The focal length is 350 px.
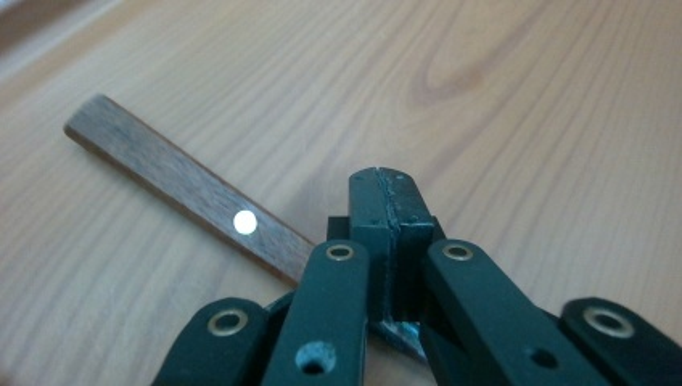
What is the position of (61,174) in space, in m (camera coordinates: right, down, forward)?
(-0.085, -0.006, 0.106)

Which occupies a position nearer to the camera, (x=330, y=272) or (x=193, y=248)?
(x=330, y=272)

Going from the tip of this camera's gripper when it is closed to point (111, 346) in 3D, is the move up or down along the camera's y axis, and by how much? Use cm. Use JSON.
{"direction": "down", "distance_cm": 3.4}

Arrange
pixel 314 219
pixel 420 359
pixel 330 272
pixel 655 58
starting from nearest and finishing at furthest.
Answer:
pixel 330 272 < pixel 420 359 < pixel 314 219 < pixel 655 58

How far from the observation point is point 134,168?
10.5cm

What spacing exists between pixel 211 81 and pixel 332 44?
0.162ft

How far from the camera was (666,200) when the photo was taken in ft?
0.454

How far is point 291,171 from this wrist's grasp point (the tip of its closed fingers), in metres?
0.030

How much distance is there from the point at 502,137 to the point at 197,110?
4.51 inches

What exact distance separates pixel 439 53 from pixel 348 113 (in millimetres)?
52

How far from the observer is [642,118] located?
0.498ft

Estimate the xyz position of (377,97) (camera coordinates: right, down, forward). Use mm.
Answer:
(14, -37, 134)

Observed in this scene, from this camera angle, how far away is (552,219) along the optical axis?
0.127m

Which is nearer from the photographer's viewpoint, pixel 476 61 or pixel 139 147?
pixel 139 147

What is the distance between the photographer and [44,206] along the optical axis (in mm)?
102

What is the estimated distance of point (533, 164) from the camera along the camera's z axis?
0.441ft

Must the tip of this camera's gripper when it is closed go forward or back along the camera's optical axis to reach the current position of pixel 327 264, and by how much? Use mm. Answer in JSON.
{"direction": "back", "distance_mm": 44}

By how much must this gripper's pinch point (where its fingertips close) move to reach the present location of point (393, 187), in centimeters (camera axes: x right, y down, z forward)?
(0.4, -0.9, -2.2)

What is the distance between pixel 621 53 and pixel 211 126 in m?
0.188

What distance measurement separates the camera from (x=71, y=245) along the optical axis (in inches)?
3.91

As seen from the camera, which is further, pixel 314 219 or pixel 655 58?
pixel 655 58

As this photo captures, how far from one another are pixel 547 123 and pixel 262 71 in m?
0.116

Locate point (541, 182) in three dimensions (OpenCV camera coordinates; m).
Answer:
(0.076, -0.004, 0.132)

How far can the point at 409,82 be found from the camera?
0.139 metres

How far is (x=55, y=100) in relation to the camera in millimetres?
113

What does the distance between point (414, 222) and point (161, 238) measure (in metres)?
0.075

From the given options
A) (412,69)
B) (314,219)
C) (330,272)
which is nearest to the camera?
(330,272)
